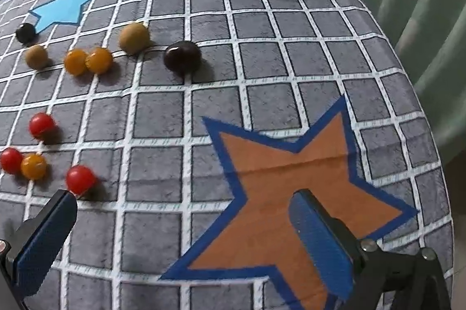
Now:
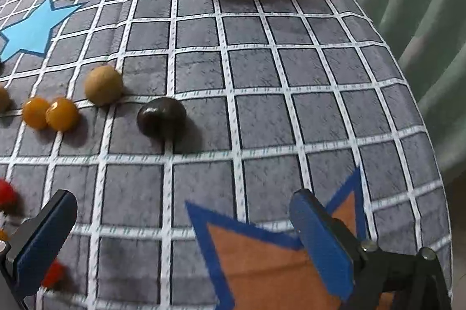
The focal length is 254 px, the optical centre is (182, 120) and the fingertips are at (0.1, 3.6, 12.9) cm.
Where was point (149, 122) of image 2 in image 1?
[173, 58]
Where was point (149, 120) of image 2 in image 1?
[174, 56]
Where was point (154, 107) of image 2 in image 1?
[176, 47]
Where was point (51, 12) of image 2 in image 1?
out of view
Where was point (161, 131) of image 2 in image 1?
[182, 66]
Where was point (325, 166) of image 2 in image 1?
[314, 92]
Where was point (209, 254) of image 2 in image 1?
[223, 155]
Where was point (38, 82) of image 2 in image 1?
[74, 43]
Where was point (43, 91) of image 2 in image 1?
[79, 49]
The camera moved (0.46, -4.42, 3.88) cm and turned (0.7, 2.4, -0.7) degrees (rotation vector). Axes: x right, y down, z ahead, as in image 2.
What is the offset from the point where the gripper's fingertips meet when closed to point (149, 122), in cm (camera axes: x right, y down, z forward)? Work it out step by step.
Same point in image 1: (173, 58)
Lens distortion: small
Corrected for the turn = (173, 58) rotated by (-0.7, -2.4, 0.7) degrees = (163, 61)
Parallax in y = 61 − 122 = -61 px
Pixels from centre = 61 − 120 = -59 px
Depth = (focal length × move down − pixels from centre × move ahead) / parallax = (254 × (-4.42) − (-59) × 3.88) / (-61) = (-1122.68 − (-228.92)) / (-61) = -893.76 / (-61) = 14.7 cm
Right of the camera = (x − centre x) × depth / focal length = (149 − 182) × 14.7 / 254 = -1.9 cm
Down from the camera = (y − centre y) × depth / focal length = (122 − 120) × 14.7 / 254 = 0.1 cm
From the fingertips = (right, down, depth) − fingertips = (-1.9, 0.1, 14.7) − (0.1, 3.6, 12.9) = (-2.0, -3.5, 1.8) cm
If I closed now, would that point be between the fingertips? no
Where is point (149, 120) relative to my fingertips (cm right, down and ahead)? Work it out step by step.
Same point in image 1: (174, 56)
Lens distortion: small
Corrected for the turn = (174, 56) rotated by (-0.7, -2.4, 0.7) degrees = (164, 59)
Parallax in y = 59 − 120 = -61 px
Pixels from centre = 59 − 120 = -61 px
Depth = (focal length × move down − pixels from centre × move ahead) / parallax = (254 × (-4.42) − (-61) × 3.88) / (-61) = (-1122.68 − (-236.68)) / (-61) = -886 / (-61) = 14.5 cm
Right of the camera = (x − centre x) × depth / focal length = (149 − 182) × 14.5 / 254 = -1.9 cm
Down from the camera = (y − centre y) × depth / focal length = (120 − 120) × 14.5 / 254 = 0.0 cm
From the fingertips = (right, down, depth) − fingertips = (-1.9, 0.0, 14.5) − (0.1, 3.6, 12.9) = (-2.0, -3.6, 1.6) cm
If I closed now, would that point be between the fingertips? no
